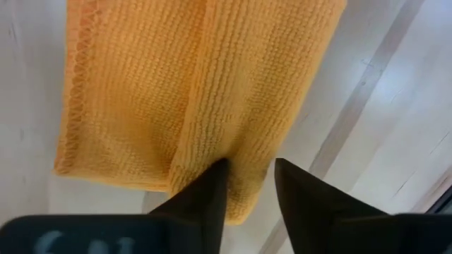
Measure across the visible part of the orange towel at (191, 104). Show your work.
Actual size ≈ 9.1 cm
Opposite edges: (64, 94), (298, 113)
Size in the image = sqrt((298 - 64)^2 + (113 - 94)^2) = 235 px
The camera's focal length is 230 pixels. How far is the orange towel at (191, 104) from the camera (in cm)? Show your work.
Distance from the camera = focal length * actual size / size in the image = 230 * 9.1 / 235 = 8.9 cm
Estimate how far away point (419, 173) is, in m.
0.17
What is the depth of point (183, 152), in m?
0.10
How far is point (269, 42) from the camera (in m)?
0.09
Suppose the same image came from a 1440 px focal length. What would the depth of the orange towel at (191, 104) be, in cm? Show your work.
Distance from the camera = focal length * actual size / size in the image = 1440 * 9.1 / 235 = 55.8 cm
